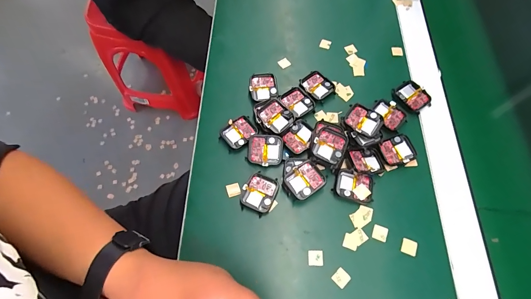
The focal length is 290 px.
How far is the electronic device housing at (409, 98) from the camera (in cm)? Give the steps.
Edge pixels: (405, 81), (429, 105)
True span ≈ 4.7 cm
Span in the image = √((429 − 405)² + (105 − 81)²) = 34 px
Depth = focal length × true span / span in the image = 290 × 4.7 / 34 = 40.1 cm
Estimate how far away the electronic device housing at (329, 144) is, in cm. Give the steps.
Edge pixels: (329, 127), (329, 165)
True span ≈ 4.5 cm
Span in the image = 165 − 127 = 38 px
Depth = focal length × true span / span in the image = 290 × 4.5 / 38 = 34.3 cm
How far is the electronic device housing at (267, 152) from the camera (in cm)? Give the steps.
Edge pixels: (247, 149), (283, 149)
True span ≈ 4.4 cm
Span in the image = 283 − 247 = 36 px
Depth = focal length × true span / span in the image = 290 × 4.4 / 36 = 35.4 cm
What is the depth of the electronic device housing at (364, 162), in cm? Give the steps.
Edge pixels: (348, 151), (384, 171)
True span ≈ 4.9 cm
Span in the image = √((384 − 348)² + (171 − 151)²) = 41 px
Depth = focal length × true span / span in the image = 290 × 4.9 / 41 = 34.7 cm
